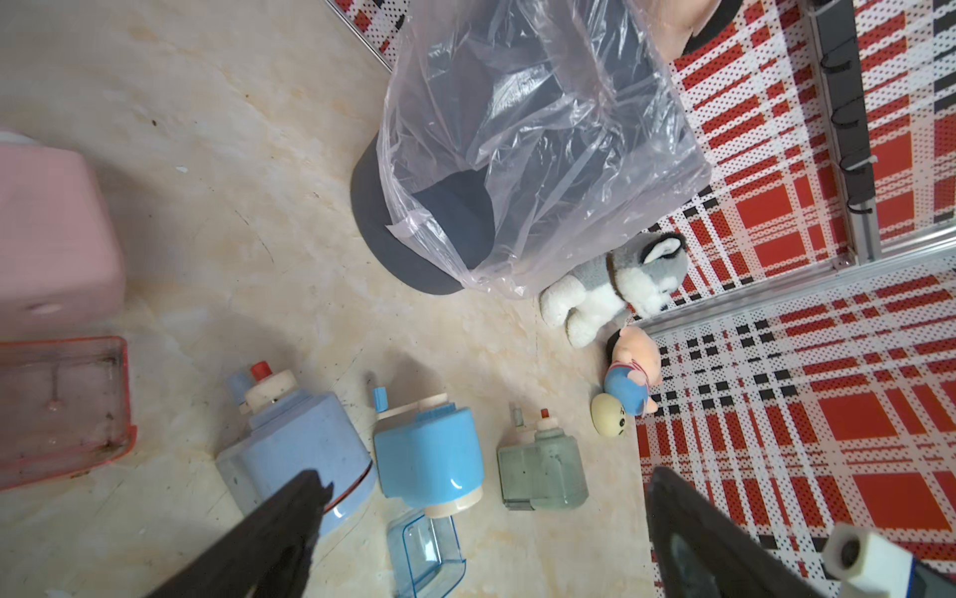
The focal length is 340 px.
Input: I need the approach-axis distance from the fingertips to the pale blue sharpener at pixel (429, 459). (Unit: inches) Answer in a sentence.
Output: The forward distance from the fingertips along the gripper's pointing direction to the pale blue sharpener at pixel (429, 459) is 4.3 inches.
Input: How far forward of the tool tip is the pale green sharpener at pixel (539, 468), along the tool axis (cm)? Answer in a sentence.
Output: Depth-wise, along the approach, the pale green sharpener at pixel (539, 468) lies in front of the fingers by 17.6 centimeters.
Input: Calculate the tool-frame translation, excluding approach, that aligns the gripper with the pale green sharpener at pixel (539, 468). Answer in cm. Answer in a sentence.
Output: In gripper coordinates, pointing the fingers straight at the pale green sharpener at pixel (539, 468) calls for a shift of 5.9 centimeters right and 22.3 centimeters down.
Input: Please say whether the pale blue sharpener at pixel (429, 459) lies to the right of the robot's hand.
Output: no
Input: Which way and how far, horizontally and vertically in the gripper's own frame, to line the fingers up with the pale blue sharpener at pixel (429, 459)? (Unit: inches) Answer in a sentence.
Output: To line the gripper up with the pale blue sharpener at pixel (429, 459) in its own frame, it should move 1.6 inches left and 5.0 inches down.
